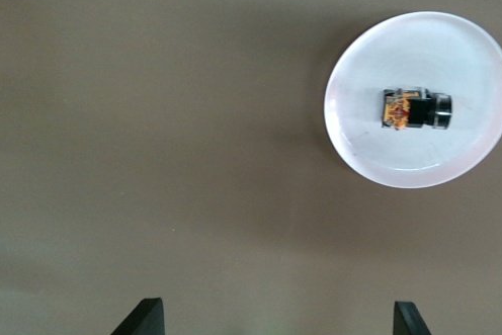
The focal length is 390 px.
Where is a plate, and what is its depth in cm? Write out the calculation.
Position in the image: (437, 51)
Edges: (418, 12), (418, 187)
Apparent span = 187 − 12 = 175 px
Actual span ≈ 18.3 cm
Depth = focal length × actual span ÷ apparent span = 390 × 18.3 ÷ 175 = 40.8 cm
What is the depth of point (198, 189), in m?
0.477
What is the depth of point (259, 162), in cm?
45.3
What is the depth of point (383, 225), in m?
0.483
